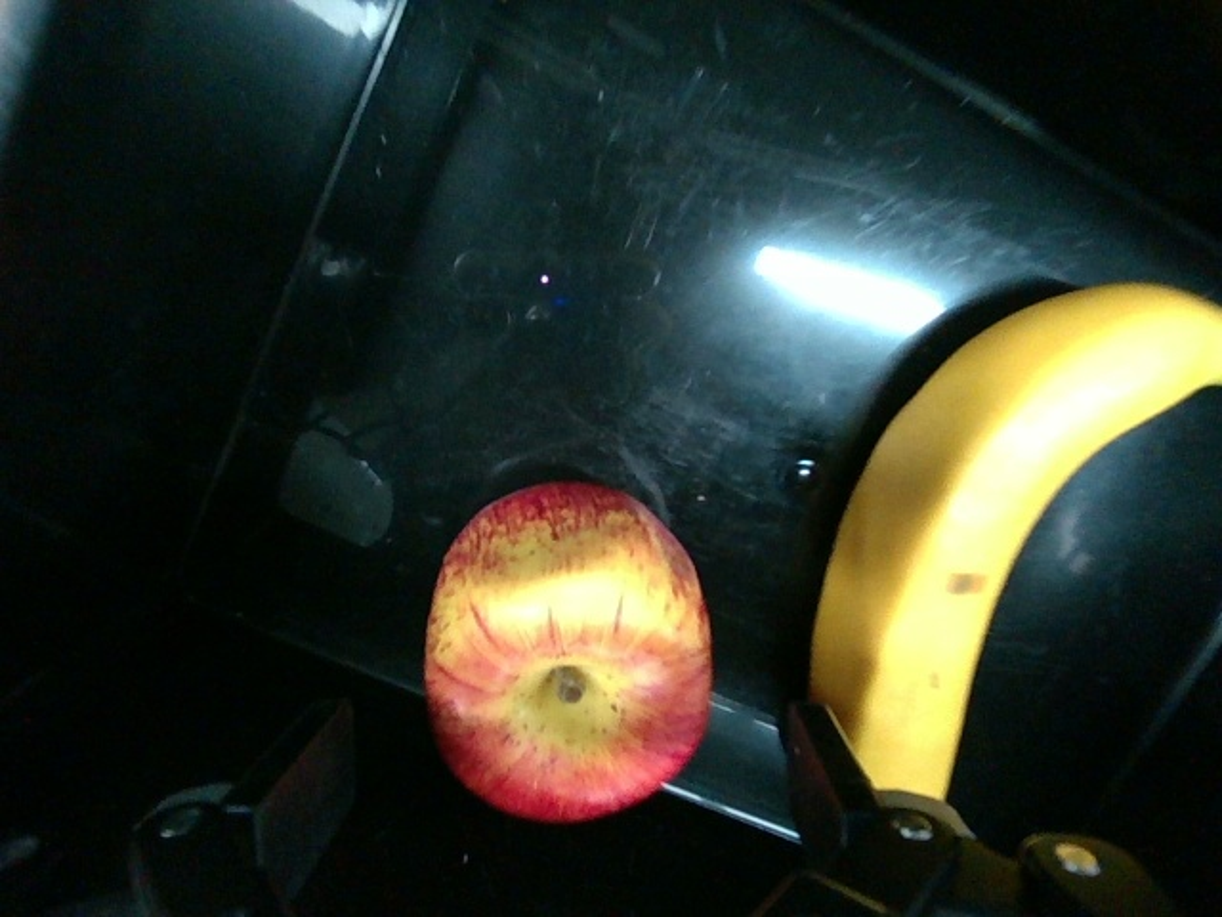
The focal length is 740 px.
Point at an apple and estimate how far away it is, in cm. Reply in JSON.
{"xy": [566, 639], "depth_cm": 14.6}
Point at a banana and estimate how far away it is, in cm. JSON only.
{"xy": [1079, 367], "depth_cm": 17.1}
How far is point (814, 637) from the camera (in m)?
0.209
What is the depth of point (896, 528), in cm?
18.4
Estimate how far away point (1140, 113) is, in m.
0.169
